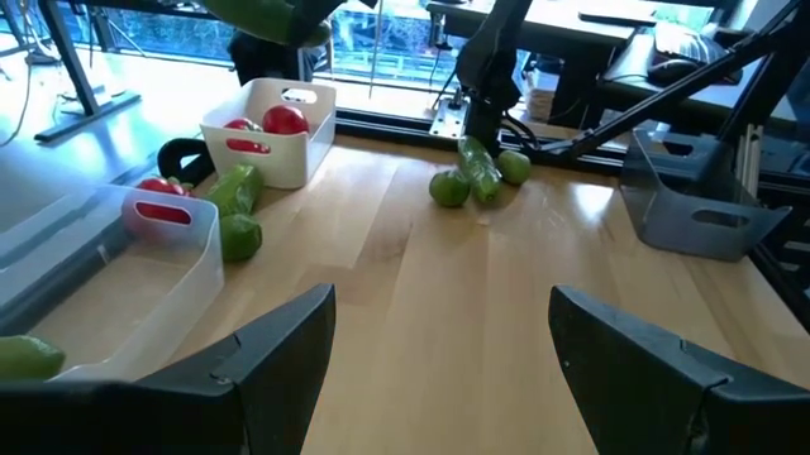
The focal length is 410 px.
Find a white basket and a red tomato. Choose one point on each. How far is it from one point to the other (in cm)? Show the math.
White basket: pixel (287, 164), depth ~ 52.0 cm
Red tomato: pixel (285, 120), depth ~ 58.3 cm
Offset in the image plane ~ 7.7 cm
Depth offset = 58.3 - 52.0 = 6.3 cm
Straight-line distance = sqrt(offset in the image plane**2 + depth offset**2) = sqrt(7.7**2 + 6.3**2) = 9.9 cm
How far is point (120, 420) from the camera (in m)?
0.037
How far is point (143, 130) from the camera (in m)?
2.551
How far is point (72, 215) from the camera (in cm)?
36.9
